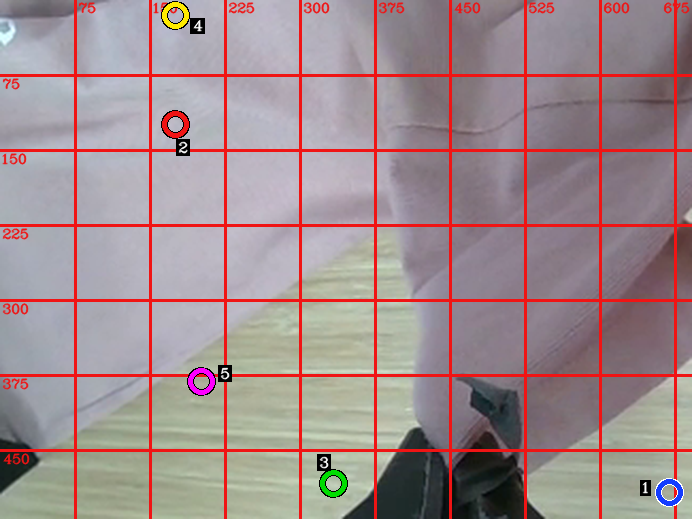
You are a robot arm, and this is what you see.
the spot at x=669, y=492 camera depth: 322 millimeters
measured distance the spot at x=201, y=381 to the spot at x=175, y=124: 131 millimeters
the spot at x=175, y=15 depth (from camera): 342 millimeters
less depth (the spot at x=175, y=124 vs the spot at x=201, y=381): the spot at x=175, y=124
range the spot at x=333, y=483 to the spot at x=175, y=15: 223 millimeters
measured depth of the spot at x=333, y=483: 411 millimeters
